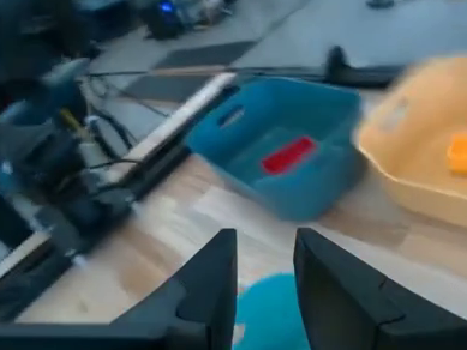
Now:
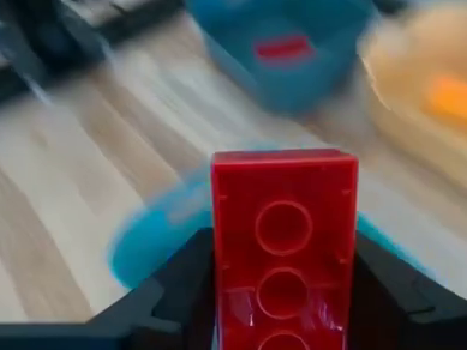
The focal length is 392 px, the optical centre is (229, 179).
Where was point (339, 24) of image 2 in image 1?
[332, 116]
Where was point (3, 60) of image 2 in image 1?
[45, 238]
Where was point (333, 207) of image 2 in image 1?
moved
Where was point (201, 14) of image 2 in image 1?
[203, 147]
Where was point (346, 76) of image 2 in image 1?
[350, 164]
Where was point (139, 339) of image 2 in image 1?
on the gripper
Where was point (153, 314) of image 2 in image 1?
on the gripper
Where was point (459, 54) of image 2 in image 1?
[464, 105]
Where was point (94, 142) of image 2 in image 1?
[129, 298]
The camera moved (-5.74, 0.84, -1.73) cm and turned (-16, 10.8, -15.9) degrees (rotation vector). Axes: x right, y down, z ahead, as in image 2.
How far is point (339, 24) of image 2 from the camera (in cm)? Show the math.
Same point in image 1: (332, 116)
Lens distortion: small
Without the rotation = (332, 116) rotated by (16, -10.8, 15.9) degrees = (291, 24)
Disparity in x = 291 − 339 = -48 px
Pixels from centre = 291 − 229 = 62 px
Depth = (focal length × move right − pixels from centre × move ahead) ÷ disparity = (392 × (-5.74) − 62 × (-1.73)) ÷ (-48) = (-2250.08 − (-107.26)) ÷ (-48) = -2142.82 ÷ (-48) = 44.6 cm
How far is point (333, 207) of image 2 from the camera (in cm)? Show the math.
Same point in image 1: it moved, so can't triangulate
Depth ≈ 8.1 cm
